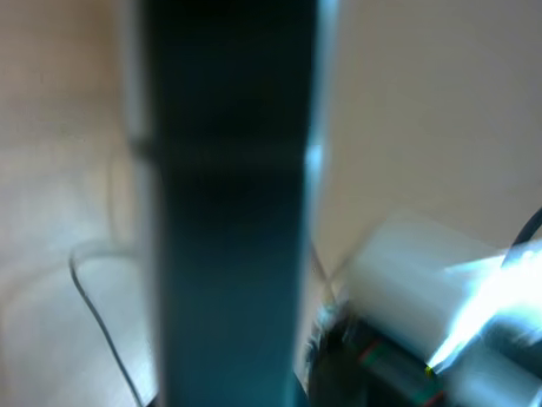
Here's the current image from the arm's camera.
Input: How far does the camera sit from the point at (445,35)?
Output: 753 millimetres
Input: For this image, determine the depth of the point at (39,155).
Output: 391 millimetres
Input: Could you work out the distance between the point at (490,35) and the point at (445,35)?
Output: 73 millimetres
Input: The point at (521,14) to the point at (39,155), how far?
Output: 807 millimetres
Input: please estimate depth for the point at (409,48)
Output: 777 millimetres
Input: How far is the point at (490,35) from where the picture was taken?
Output: 731 millimetres
Input: Depth to the point at (521,14), please.
Output: 710 millimetres
Input: What's the z-distance of the point at (391,135) from the camera?
Output: 829 millimetres
